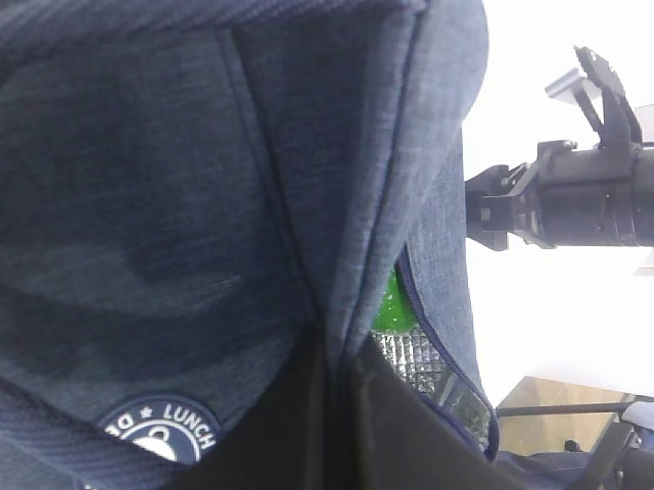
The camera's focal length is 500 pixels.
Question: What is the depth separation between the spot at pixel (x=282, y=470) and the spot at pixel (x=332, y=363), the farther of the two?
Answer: 37 millimetres

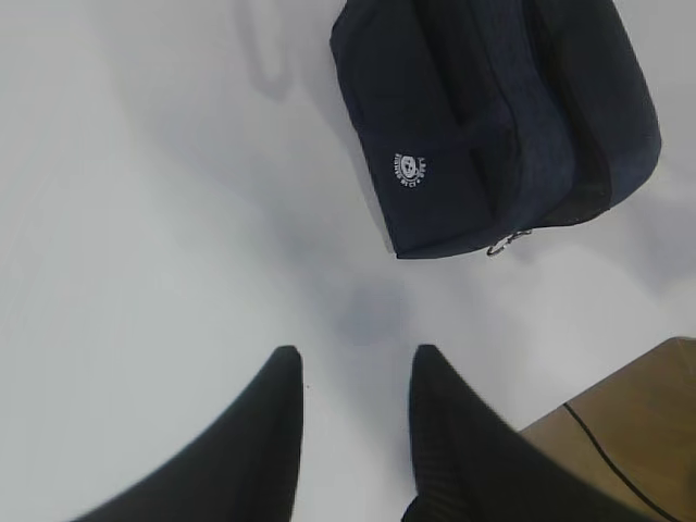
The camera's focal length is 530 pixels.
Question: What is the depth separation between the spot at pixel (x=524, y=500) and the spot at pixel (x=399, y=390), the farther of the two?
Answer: 389 millimetres

